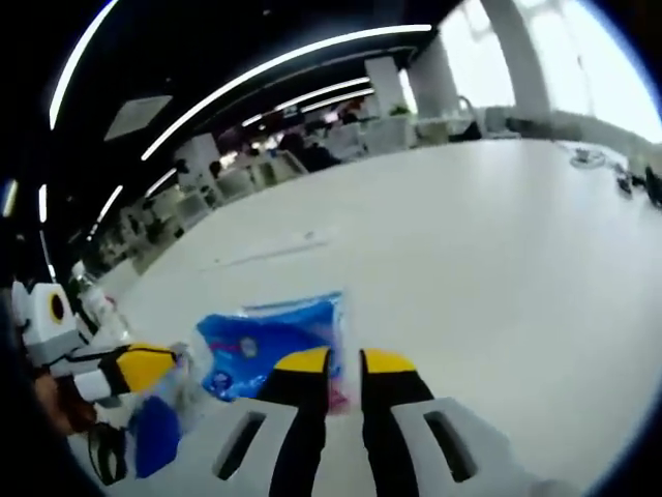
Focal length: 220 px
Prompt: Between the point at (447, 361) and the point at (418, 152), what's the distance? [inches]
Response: approximately 27.3 inches

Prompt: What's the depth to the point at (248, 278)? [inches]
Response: approximately 11.4 inches

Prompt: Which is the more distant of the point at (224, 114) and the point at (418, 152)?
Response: the point at (224, 114)

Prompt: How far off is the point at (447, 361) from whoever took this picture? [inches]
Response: approximately 4.7 inches

